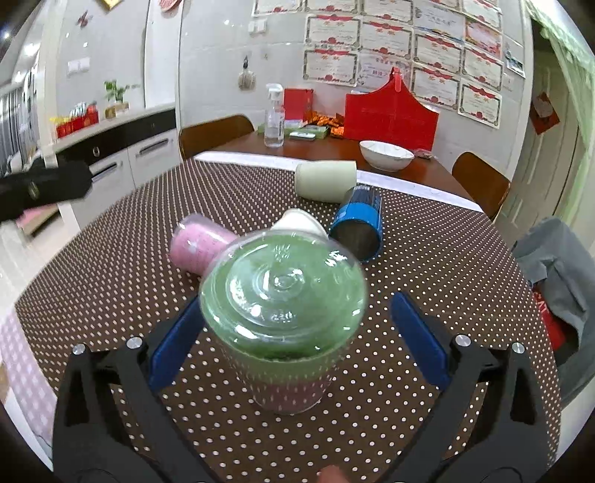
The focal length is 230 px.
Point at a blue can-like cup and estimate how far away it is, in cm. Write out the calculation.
Location: (356, 227)
Opposite edges: (338, 210), (382, 232)
Size in pixels = √((382 - 338)² + (232 - 210)²) = 49 px
Actual size ≈ 6.0 cm
Depth = focal length × actual size / size in pixels = 230 × 6.0 / 49 = 28.2 cm
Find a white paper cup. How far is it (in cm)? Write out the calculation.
Location: (325, 181)
Opposite edges: (295, 182), (356, 182)
Size in pixels = 356 - 295 = 61 px
Actual size ≈ 10.5 cm
Depth = focal length × actual size / size in pixels = 230 × 10.5 / 61 = 39.6 cm
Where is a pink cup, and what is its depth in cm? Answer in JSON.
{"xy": [197, 242], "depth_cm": 22.4}
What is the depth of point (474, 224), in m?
0.392
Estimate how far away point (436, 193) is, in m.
0.501
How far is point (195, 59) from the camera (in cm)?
102.4
